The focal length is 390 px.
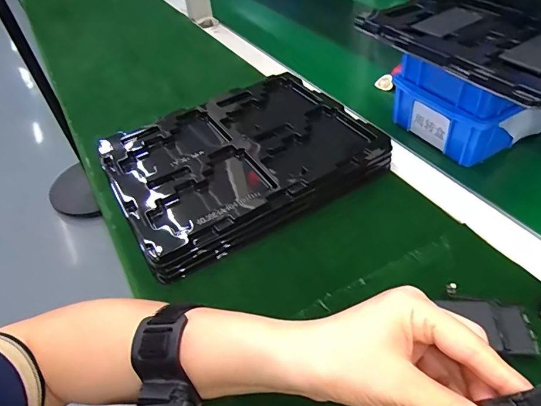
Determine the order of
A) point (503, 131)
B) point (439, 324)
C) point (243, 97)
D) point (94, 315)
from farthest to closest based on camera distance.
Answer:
point (243, 97) > point (503, 131) > point (94, 315) > point (439, 324)

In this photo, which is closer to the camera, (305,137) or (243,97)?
(305,137)

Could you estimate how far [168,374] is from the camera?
251mm

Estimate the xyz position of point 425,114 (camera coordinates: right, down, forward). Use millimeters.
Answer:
(180, -103, 458)

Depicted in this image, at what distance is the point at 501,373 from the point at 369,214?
0.734ft

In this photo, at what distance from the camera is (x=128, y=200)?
1.288 ft

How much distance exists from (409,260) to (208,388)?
0.205 meters

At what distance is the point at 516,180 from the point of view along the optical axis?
1.577ft

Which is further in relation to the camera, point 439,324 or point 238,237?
point 238,237

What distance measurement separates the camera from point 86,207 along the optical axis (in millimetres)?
1436

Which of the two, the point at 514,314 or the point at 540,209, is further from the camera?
the point at 540,209

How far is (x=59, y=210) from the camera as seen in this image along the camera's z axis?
145.0 centimetres

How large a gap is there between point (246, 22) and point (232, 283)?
0.755 meters

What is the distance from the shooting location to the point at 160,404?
24.1cm

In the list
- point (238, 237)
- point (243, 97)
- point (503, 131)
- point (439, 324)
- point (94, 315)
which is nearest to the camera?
point (439, 324)

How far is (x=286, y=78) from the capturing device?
547 mm

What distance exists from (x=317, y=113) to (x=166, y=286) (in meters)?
0.266

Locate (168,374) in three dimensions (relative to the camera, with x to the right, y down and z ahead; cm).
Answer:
(-6.5, 10.9, 25.0)

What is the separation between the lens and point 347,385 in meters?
0.208

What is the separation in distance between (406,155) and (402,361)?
282 mm

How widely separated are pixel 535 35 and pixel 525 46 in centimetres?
2.5

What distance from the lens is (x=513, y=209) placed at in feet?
1.522

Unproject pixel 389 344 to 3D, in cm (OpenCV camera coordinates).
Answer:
(6.3, 7.5, 20.9)
